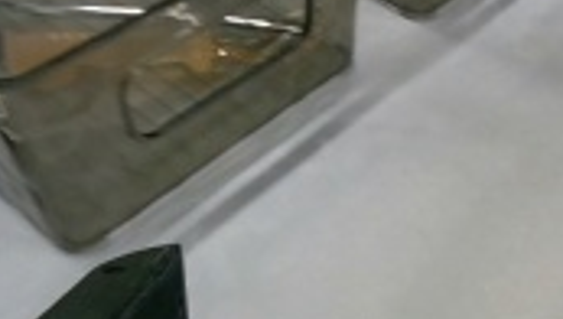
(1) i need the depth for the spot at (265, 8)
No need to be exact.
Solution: About 26 cm.
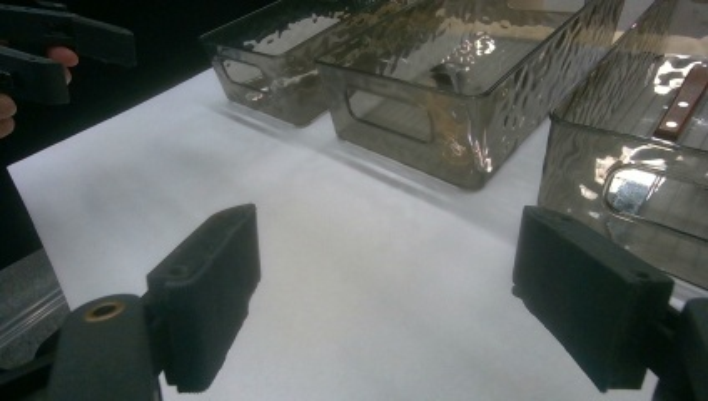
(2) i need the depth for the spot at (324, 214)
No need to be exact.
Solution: About 27 cm.
